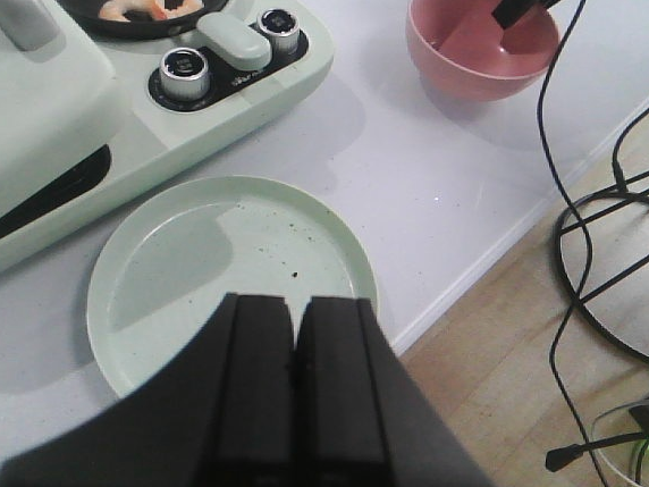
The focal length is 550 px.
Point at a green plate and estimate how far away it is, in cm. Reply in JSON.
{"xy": [174, 292], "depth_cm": 37.2}
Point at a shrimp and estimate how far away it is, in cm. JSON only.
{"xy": [146, 5], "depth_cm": 43.7}
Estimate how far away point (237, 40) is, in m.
0.371
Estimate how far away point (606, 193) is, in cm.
150.4
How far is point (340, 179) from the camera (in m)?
0.448
